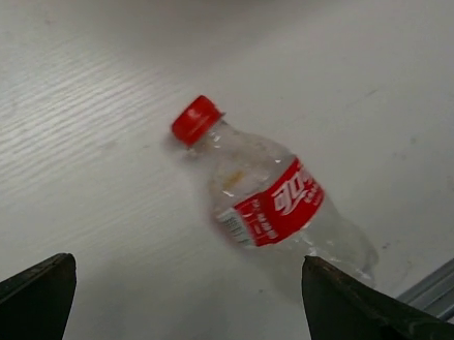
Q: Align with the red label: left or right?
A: right
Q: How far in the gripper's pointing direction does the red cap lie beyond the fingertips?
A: 11.4 centimeters
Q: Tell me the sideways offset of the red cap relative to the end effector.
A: right by 0.5 centimeters
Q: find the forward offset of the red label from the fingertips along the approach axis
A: 7.2 centimeters
